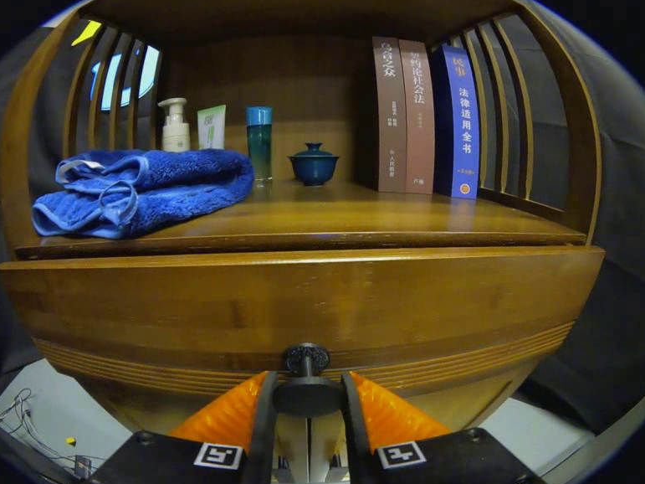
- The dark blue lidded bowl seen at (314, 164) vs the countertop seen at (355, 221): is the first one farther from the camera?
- yep
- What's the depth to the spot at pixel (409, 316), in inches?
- about 5.5 in
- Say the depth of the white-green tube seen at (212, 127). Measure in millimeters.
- about 346 mm
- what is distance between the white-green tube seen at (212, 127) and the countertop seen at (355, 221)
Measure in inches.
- about 12.0 in
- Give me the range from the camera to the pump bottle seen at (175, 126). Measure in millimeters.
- about 347 mm
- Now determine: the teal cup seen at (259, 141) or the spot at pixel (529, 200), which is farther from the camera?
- the teal cup seen at (259, 141)
